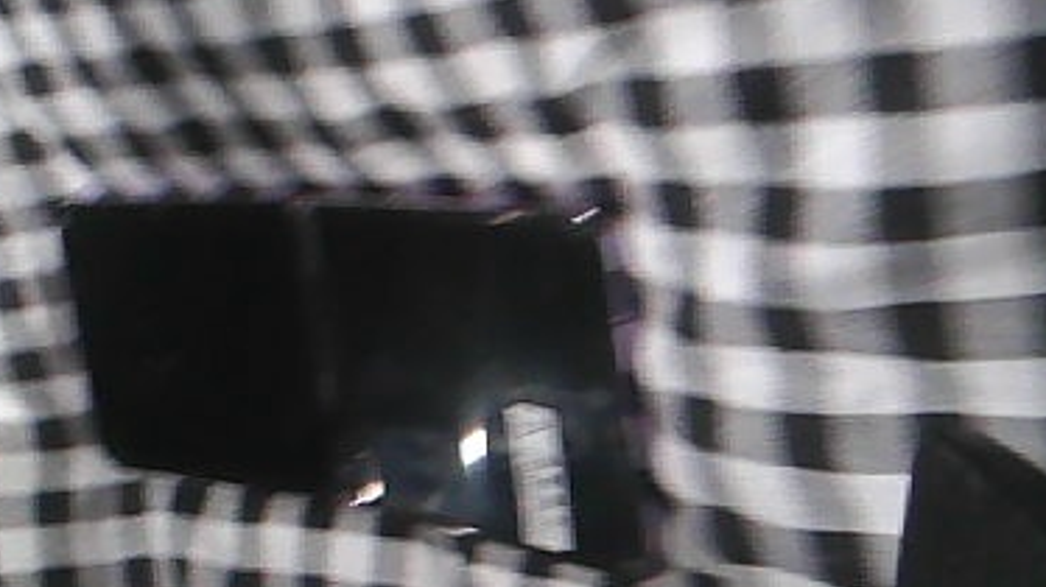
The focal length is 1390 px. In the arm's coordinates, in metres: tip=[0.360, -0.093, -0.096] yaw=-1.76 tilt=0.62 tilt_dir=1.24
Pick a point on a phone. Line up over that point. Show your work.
Phone: pixel (353, 364)
Where the gripper would land: (896, 219)
Gap right in the image ≈ -0.119 m
Gap up in the image ≈ -0.061 m
Image right, in the arm's axes = (cos(yaw), sin(yaw)) = (cos(-1.76), sin(-1.76)) = (-0.188, -0.982)
Image up, in the arm's axes = (-sin(yaw), cos(yaw)) = (0.982, -0.188)
Move = gap right × image right + gap up × image up = -0.119 × (-0.188, -0.982) + (-0.061) × (0.982, -0.188) = (-0.038, 0.128) m
New position = tip + move = (0.360, -0.093) + (-0.038, 0.128) = (0.322, 0.035) m
Distance to move = √((-0.038)² + 0.128²) = 0.134 m
Lined up to begin with (within 0.02 m)? 0.134 ≥ 0.02, so no
